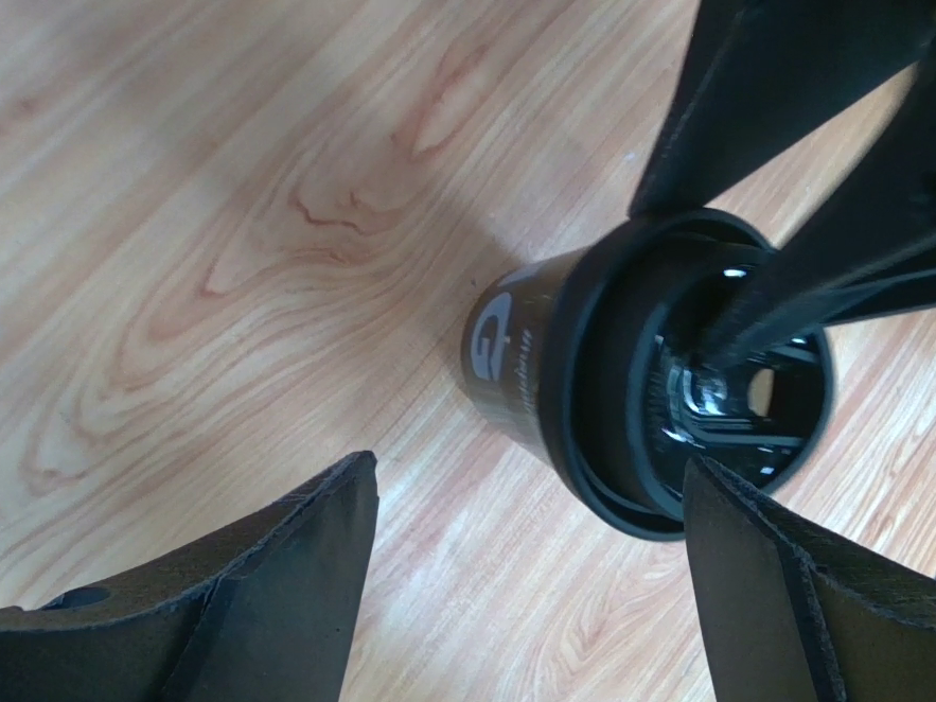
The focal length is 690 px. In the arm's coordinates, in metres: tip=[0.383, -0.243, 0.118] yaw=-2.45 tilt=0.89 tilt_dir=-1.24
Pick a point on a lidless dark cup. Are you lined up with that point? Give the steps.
Lidless dark cup: pixel (586, 380)
Going straight down, the gripper lands at: (408, 421)
Gap right in the picture ≈ 0.017 m
Gap up in the picture ≈ 0.021 m
Picture right, in the arm's axes = (cos(yaw), sin(yaw)) = (cos(-2.45), sin(-2.45)) = (-0.770, -0.638)
Picture up, in the arm's axes = (-sin(yaw), cos(yaw)) = (0.638, -0.770)
Move = gap right × picture right + gap up × picture up = 0.017 × (-0.770, -0.638) + 0.021 × (0.638, -0.770) = (0.000, -0.027) m
New position = tip + move = (0.383, -0.243) + (0.000, -0.027) = (0.383, -0.270) m
Length of the move = √(0.000² + (-0.027)²) = 0.027 m
Lined up (within 0.02 m)? 0.027 ≥ 0.02, so no
